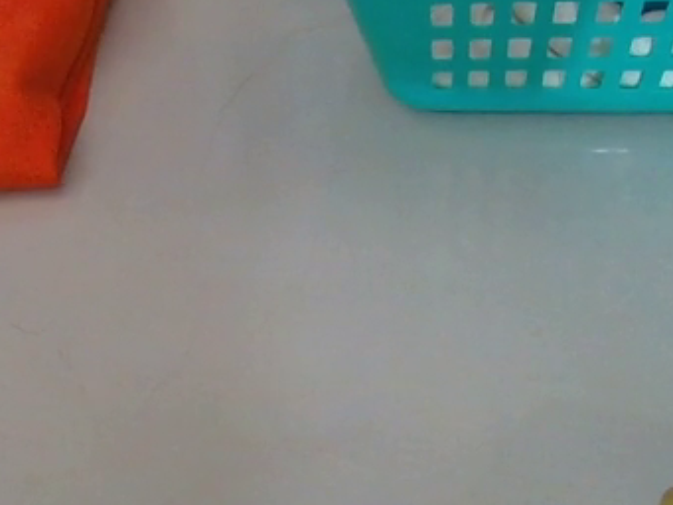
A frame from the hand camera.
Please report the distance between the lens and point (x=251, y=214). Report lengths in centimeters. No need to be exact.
approx. 24 cm
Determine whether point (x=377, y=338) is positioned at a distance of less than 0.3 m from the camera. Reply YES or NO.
YES
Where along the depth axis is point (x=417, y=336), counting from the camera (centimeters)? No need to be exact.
approx. 20 cm
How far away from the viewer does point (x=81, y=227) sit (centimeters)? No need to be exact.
approx. 24 cm
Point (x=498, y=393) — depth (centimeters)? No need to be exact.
approx. 19 cm
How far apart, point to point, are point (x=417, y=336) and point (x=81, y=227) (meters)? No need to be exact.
approx. 0.11 m
